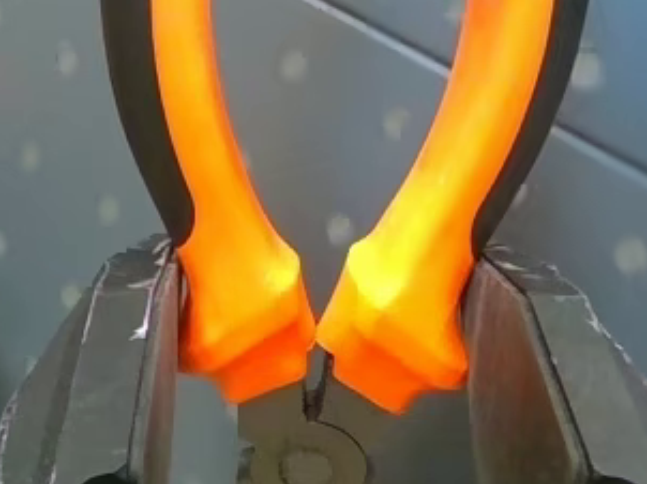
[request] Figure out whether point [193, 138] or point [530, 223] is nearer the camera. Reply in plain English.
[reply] From the camera's viewpoint, the closer of point [530, 223] and point [193, 138] is point [193, 138].
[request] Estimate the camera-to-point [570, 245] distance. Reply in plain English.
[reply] The range from the camera to point [570, 245] is 16.0 cm.
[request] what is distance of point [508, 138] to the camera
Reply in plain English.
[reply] Point [508, 138] sits 10.2 cm from the camera.
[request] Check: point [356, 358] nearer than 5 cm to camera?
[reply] No.
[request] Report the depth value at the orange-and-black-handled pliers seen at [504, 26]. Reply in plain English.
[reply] The estimated depth of the orange-and-black-handled pliers seen at [504, 26] from the camera is 9.7 cm.
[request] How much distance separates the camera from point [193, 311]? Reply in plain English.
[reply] The z-distance from the camera to point [193, 311] is 10.9 cm.
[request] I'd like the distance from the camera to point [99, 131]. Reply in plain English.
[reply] The camera sees point [99, 131] at a depth of 19.1 cm.
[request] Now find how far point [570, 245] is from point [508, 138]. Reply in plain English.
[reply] Measured point to point, point [508, 138] and point [570, 245] are 6.4 cm apart.
